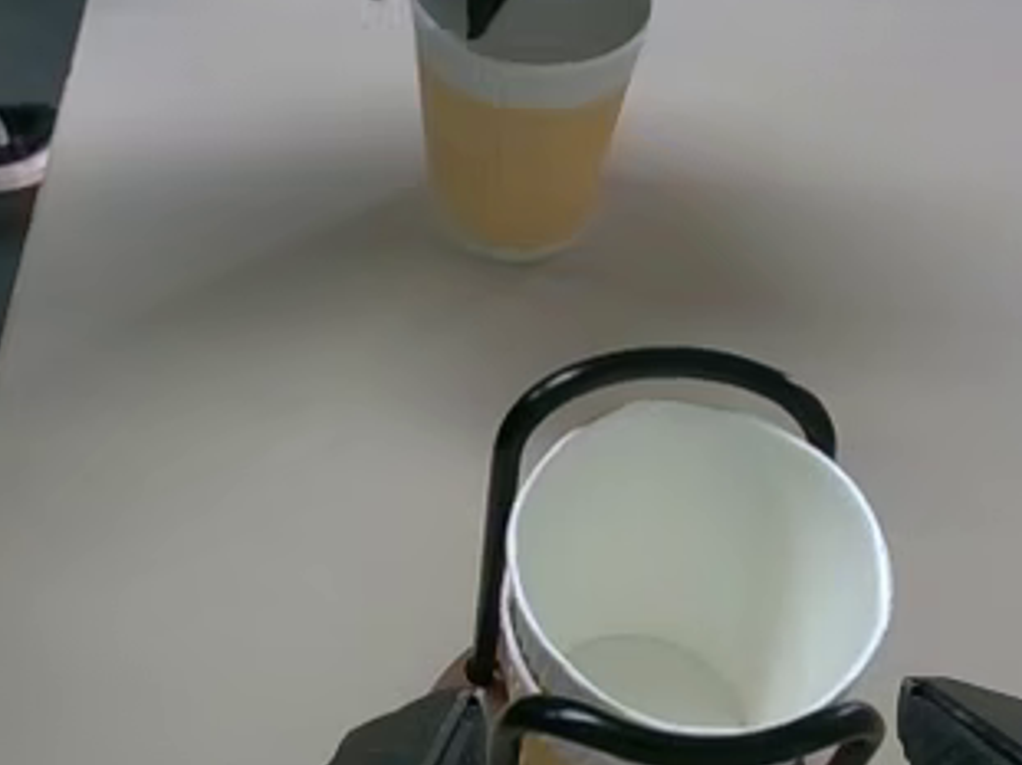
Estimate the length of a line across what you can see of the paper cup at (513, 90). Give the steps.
Actual span ≈ 6.1 cm
Opposite edges: (423, 94), (626, 87)
Span in the image = √((626 - 423)² + (94 - 87)²) = 203 px
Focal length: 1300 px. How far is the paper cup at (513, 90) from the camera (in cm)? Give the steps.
Distance = focal length × actual span / span in the image = 1300 × 6.1 / 203 = 39.1 cm
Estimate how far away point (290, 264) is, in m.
0.42
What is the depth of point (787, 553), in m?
0.28
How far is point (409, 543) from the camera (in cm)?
36.4
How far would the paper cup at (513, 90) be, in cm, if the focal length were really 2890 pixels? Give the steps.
Distance = focal length × actual span / span in the image = 2890 × 6.1 / 203 = 86.8 cm
